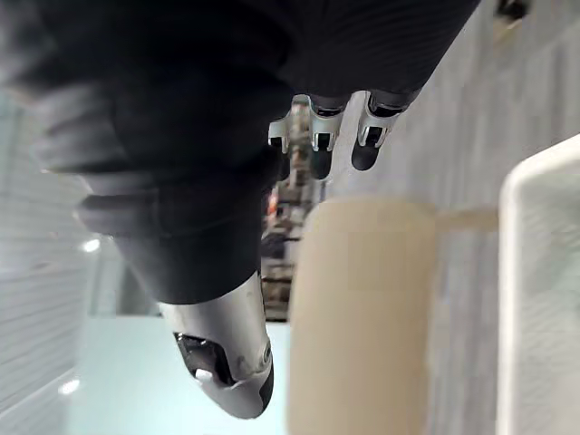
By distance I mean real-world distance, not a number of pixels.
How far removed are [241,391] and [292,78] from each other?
8.2 cm

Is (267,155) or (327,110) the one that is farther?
(327,110)

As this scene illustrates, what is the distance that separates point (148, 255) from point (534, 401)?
0.378m

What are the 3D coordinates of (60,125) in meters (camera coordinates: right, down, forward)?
(-0.034, -0.016, 0.042)

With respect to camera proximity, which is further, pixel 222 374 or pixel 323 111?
pixel 323 111

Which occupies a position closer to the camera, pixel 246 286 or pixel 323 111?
pixel 246 286

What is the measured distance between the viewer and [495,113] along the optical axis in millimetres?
876

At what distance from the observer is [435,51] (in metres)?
0.069

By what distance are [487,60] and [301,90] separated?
3.973 ft

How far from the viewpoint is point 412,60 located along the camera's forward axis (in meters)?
0.070

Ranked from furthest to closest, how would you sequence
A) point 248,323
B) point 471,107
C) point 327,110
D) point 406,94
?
1. point 471,107
2. point 327,110
3. point 406,94
4. point 248,323

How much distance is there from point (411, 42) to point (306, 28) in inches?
1.13

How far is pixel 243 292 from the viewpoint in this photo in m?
0.062

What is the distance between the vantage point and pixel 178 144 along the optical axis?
0.043m

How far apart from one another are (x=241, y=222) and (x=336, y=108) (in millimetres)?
99

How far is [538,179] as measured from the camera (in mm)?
266

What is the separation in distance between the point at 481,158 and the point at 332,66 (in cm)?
108.7

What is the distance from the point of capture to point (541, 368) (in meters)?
0.266

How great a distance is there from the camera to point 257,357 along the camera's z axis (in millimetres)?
73

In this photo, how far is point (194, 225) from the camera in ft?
0.164

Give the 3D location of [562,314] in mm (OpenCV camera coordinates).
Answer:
(283, 86, 273)

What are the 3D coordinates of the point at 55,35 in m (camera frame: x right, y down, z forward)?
(-0.028, -0.024, 0.033)

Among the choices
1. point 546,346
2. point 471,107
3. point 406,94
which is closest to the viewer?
point 406,94
